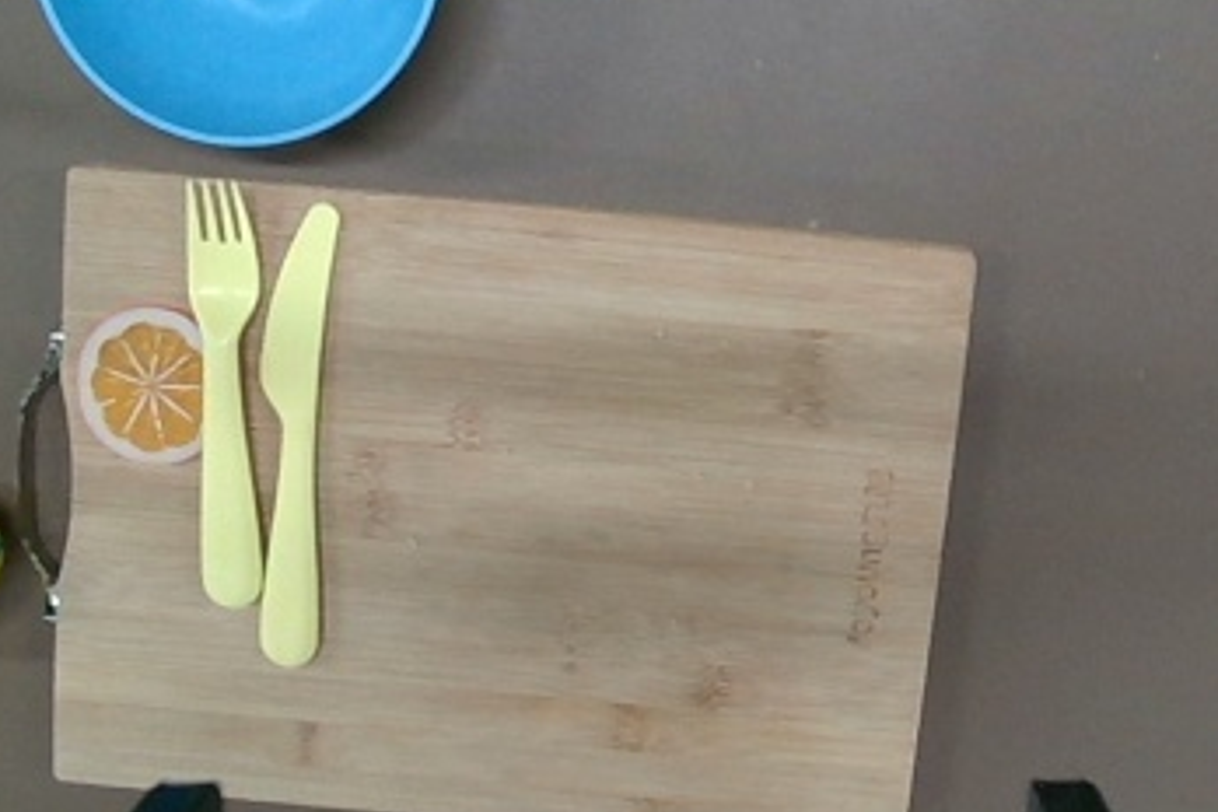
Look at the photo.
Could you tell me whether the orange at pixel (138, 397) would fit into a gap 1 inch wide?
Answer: No
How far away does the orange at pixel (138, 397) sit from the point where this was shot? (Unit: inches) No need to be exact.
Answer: 19 inches
